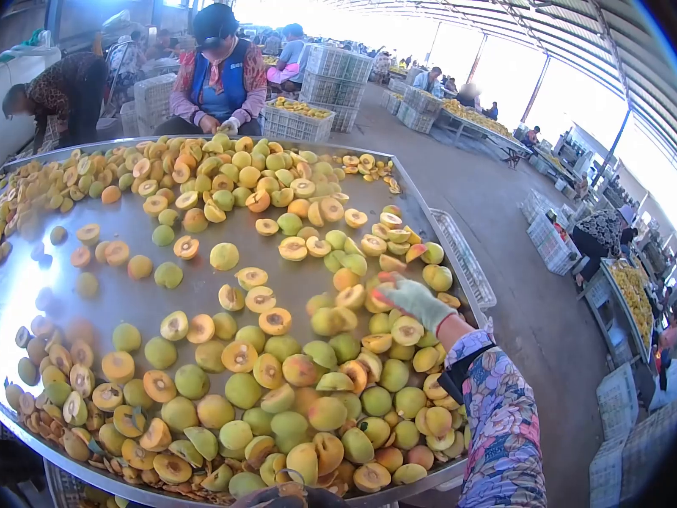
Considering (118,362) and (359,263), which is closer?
(118,362)

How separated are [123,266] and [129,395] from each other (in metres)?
0.290

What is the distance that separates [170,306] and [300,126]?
1668 millimetres

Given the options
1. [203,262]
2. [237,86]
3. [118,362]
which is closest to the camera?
[118,362]

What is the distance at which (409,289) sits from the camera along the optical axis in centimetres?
46.0

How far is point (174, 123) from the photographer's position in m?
0.835

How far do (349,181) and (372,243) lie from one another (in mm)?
344

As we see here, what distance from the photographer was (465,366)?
0.328 m

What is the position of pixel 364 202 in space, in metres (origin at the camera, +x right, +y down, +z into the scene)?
(0.084, -0.162, 0.807)

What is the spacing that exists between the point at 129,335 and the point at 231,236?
13.53 inches

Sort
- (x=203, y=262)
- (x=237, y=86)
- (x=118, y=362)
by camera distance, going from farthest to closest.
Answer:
(x=237, y=86) > (x=203, y=262) > (x=118, y=362)

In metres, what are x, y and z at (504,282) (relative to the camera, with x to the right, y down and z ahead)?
(1.051, 0.178, 1.384)

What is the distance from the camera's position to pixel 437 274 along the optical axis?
2.022 ft

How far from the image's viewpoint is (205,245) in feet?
1.835

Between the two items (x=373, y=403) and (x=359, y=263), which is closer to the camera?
(x=373, y=403)

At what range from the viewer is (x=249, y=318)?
469 mm

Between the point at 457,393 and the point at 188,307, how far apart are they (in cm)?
51.2

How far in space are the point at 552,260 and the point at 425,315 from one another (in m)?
2.138

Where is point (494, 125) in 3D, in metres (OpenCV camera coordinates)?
(2.859, -2.286, 3.615)

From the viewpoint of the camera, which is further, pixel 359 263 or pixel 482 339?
pixel 359 263

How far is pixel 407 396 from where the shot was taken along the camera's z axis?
1.322 ft

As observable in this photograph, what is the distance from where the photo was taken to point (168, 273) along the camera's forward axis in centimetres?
43.9

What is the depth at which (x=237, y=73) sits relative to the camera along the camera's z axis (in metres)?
0.870
